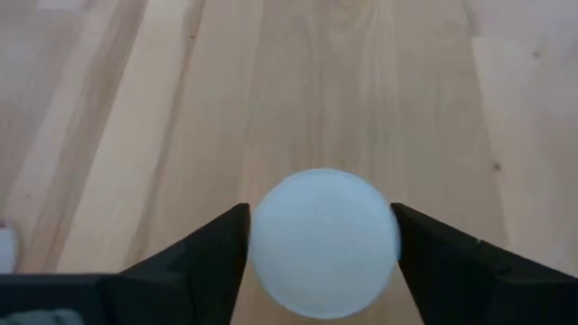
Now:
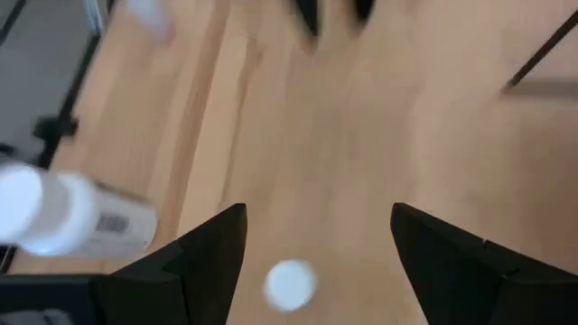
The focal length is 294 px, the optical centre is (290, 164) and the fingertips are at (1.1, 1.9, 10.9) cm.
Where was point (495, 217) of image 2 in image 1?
out of view
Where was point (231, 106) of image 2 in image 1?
[173, 51]
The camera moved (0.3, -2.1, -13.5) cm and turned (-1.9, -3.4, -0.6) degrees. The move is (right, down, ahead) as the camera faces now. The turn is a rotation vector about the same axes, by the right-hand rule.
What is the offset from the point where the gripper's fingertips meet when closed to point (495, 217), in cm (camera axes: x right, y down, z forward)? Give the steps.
In image 1: out of view, so can't triangulate
Depth: about 27.0 cm
Right of the camera: about 19.1 cm
Down from the camera: about 4.9 cm
From the fingertips = (right, down, depth) - fingertips = (19.1, 4.9, 27.0) - (1.1, 1.9, 10.9) = (18.0, 3.0, 16.1) cm
Between the fingers? no
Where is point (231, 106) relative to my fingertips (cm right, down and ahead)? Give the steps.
In image 1: (173, 51)
Lens distortion: small
Without the rotation = (173, 51) rotated by (1.9, 3.4, 0.6) degrees = (193, 41)
Shift in y = 41 - 106 = -65 px
Pixels from centre = 41 - 164 = -123 px
Depth = (focal length * move down - pixels from centre * move ahead) / shift = (294 * (-2.1) - (-123) * (-13.5)) / (-65) = (-617.4 - 1660.5) / (-65) = -2277.9 / (-65) = 35.0 cm
Right of the camera = (x - centre x) * depth / focal length = (231 - 290) * 35.0 / 294 = -7.0 cm
Down from the camera = (y - centre y) * depth / focal length = (106 - 164) * 35.0 / 294 = -6.9 cm
From the fingertips = (right, down, depth) - fingertips = (-7.0, -6.9, 35.0) - (1.1, 1.9, 10.9) = (-8.1, -8.8, 24.1) cm
Between the fingers? no
